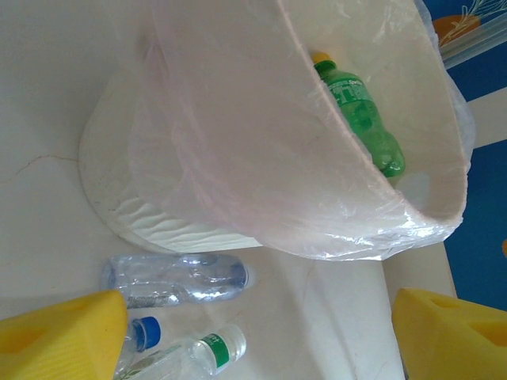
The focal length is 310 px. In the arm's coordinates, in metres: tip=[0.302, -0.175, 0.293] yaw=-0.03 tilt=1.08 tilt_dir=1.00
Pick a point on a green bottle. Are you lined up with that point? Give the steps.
Green bottle: at (347, 87)
Where the gripper would land if lowered vertically: (45, 318)
Offset right in the image ≈ 0.151 m
Offset up in the image ≈ 0.198 m
Image right, in the arm's axes = (cos(yaw), sin(yaw)) = (cos(-0.03), sin(-0.03)) = (1.000, -0.030)
Image up, in the arm's axes = (-sin(yaw), cos(yaw)) = (0.030, 1.000)
Move = offset right × image right + offset up × image up = 0.151 × (1.000, -0.030) + 0.198 × (0.030, 1.000) = (0.157, 0.193) m
New position = tip + move = (0.302, -0.175) + (0.157, 0.193) = (0.459, 0.018) m
Distance to move = √(0.157² + 0.193²) = 0.249 m
Lined up (within 0.02 m)? 0.249 ≥ 0.02, so no
